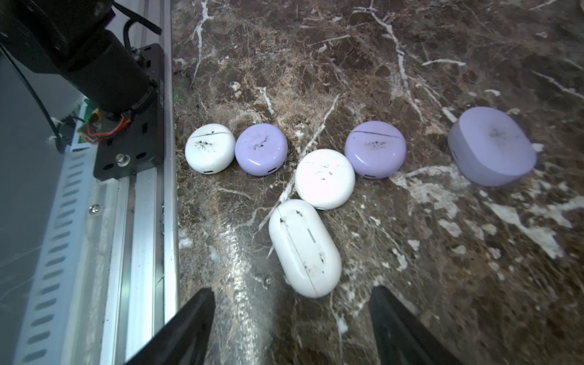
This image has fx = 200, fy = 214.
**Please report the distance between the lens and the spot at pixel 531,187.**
15.9 centimetres.

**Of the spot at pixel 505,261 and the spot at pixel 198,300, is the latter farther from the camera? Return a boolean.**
False

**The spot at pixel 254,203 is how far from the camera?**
18.4 centimetres.

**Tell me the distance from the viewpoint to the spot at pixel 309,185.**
16.2 centimetres.

